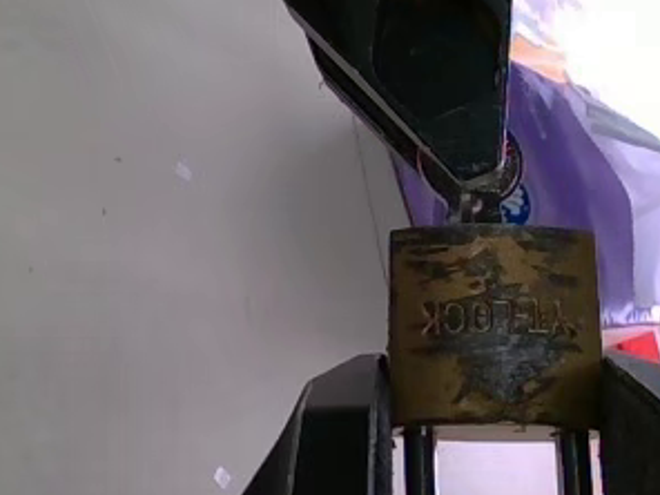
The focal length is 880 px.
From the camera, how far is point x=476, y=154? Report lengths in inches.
4.7
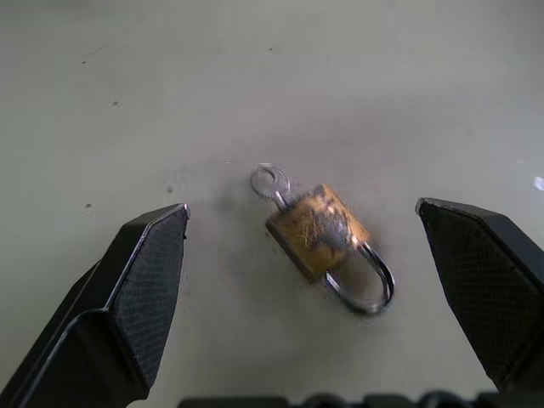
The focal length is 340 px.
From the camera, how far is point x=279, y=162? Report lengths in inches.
4.6
